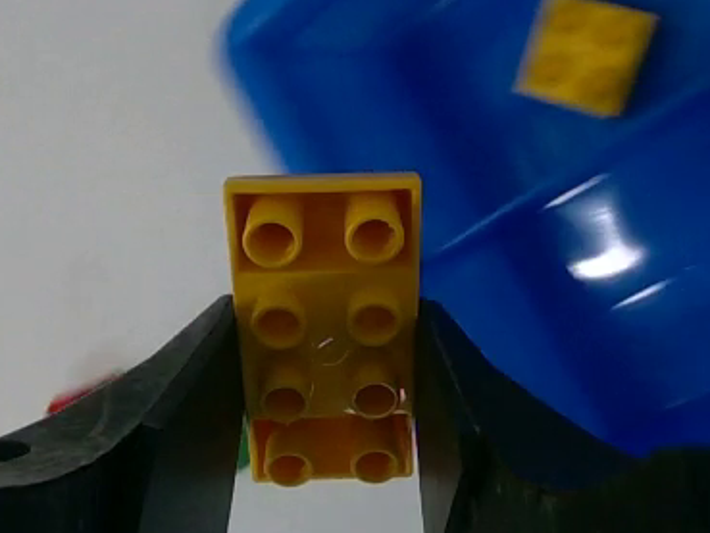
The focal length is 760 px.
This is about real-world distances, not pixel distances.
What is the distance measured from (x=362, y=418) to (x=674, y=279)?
146 mm

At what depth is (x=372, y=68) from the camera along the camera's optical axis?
26.9cm

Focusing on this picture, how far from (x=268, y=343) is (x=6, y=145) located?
1.185 feet

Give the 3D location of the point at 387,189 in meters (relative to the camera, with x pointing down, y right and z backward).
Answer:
(-0.013, 0.005, -0.127)

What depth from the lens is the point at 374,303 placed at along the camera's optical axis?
0.423 ft

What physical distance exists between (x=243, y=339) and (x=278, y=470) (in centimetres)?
2.8

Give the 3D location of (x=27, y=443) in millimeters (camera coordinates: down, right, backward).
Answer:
(19, -35, -81)

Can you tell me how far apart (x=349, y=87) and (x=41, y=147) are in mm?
236

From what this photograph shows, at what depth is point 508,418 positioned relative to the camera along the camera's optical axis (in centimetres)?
8.9

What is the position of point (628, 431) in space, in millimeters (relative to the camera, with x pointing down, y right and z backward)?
(57, 94, -261)

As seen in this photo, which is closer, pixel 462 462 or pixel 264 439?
pixel 462 462

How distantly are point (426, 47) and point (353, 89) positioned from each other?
0.039 meters

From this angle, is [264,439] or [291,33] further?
[291,33]

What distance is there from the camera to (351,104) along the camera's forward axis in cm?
24.6

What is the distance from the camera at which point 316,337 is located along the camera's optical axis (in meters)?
0.134

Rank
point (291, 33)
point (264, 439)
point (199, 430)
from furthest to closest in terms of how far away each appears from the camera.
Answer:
point (291, 33), point (264, 439), point (199, 430)

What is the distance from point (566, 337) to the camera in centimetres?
26.7

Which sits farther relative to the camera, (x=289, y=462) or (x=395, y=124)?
(x=395, y=124)

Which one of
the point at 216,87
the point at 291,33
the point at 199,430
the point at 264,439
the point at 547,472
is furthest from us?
the point at 216,87

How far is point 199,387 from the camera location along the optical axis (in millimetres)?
103

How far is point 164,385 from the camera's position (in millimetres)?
100

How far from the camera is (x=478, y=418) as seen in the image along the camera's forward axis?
8.8 centimetres

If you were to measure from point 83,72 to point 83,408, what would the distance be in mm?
333
